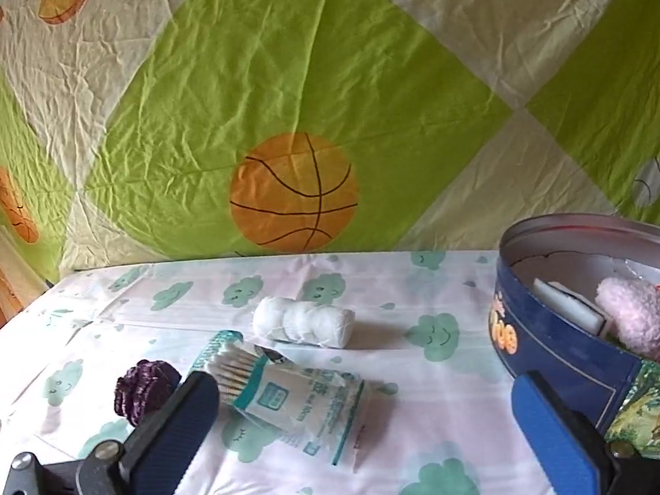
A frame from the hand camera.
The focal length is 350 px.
In a horizontally flipped copy of this image, which side of the white gauze roll located at (288, 320) would the purple scrunchie located at (150, 383) be on, left or right?
Right
If a bug swapped left and right in a detector, which object would it wrongly call the right one, the white gauze roll located at (288, 320) or the purple scrunchie located at (150, 383)?
The purple scrunchie
Poking the blue tin located at (542, 250) so it moves away from the image's vertical centre line: left or right side?
Left
